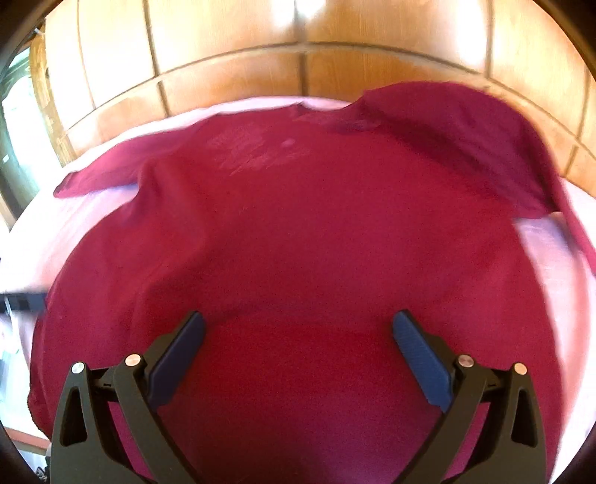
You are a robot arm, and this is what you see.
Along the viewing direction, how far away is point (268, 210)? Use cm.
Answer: 17.1 cm
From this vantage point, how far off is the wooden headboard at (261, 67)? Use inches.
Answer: 14.9 in
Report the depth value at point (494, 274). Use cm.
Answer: 12.0 cm
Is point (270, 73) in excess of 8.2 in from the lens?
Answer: yep
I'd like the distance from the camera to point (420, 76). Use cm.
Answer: 31.3 cm
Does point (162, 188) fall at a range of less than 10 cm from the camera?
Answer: nope
